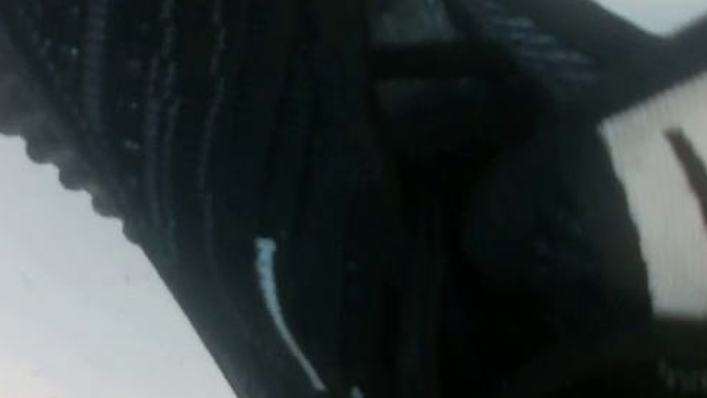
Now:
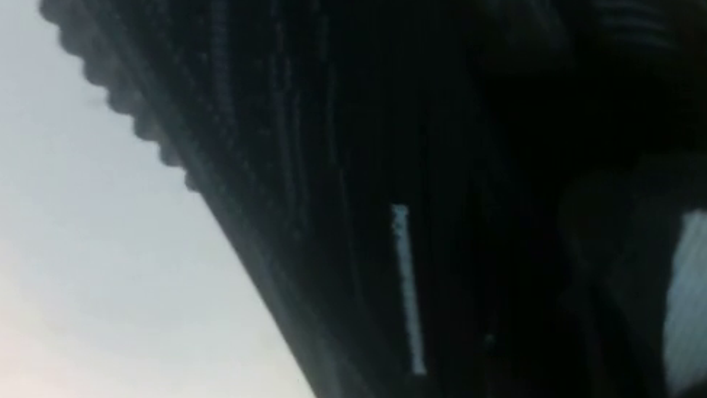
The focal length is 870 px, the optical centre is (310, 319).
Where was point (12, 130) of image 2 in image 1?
[159, 325]
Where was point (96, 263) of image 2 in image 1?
out of view
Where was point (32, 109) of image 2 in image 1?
[177, 308]
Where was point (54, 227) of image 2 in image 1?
out of view
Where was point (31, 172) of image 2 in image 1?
[172, 362]
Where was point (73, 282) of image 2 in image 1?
out of view
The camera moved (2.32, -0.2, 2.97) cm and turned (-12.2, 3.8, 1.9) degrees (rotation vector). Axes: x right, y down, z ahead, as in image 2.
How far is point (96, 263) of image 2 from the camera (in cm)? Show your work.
Match in image 1: out of view, so can't triangulate
Depth ~ 35.0 cm
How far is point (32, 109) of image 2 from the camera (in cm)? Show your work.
Match in image 1: (177, 308)
Lens distortion: small
Corrected for the turn = (177, 308) rotated by (12.2, -3.8, -1.9) degrees = (109, 124)
Disparity in x = 109 - 32 = 77 px
Pixels from centre = 109 - 310 = -201 px
Depth = (focal length * move right - pixels from centre * move ahead) / disparity = (870 * 2.32 - (-201) * 2.97) / 77 = (2018.4 - (-596.97)) / 77 = 2615.37 / 77 = 34.0 cm
